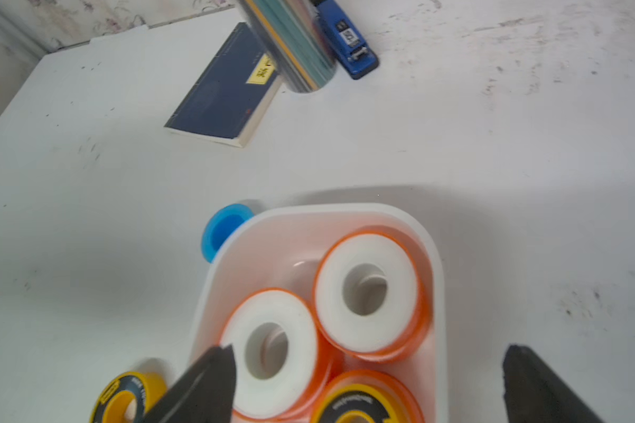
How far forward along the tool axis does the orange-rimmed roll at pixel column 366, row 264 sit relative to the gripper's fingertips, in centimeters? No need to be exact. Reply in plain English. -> Only counting the approach direction, the orange-rimmed roll at pixel column 366, row 264 is forward of the fingertip plane by 12cm.
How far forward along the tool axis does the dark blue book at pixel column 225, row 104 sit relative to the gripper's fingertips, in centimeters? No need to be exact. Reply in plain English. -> Only counting the approach direction, the dark blue book at pixel column 225, row 104 is forward of the fingertip plane by 36cm.
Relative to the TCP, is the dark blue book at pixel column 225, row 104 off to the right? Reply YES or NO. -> NO
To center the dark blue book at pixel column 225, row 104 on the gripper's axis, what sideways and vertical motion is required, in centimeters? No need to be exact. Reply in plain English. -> In the gripper's frame, pointing the fingers straight at the dark blue book at pixel column 225, row 104 calls for a shift of 17cm left and 5cm down.
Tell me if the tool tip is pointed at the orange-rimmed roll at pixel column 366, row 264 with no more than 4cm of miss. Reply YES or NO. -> NO
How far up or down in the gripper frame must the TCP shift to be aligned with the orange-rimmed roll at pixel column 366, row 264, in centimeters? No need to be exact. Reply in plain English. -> The TCP, moving up or down in the gripper's own frame to center on the orange-rimmed roll at pixel column 366, row 264, needs to go 7cm down.
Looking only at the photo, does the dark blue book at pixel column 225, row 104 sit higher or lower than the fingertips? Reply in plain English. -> In the photo, the dark blue book at pixel column 225, row 104 appears higher than the fingertips.
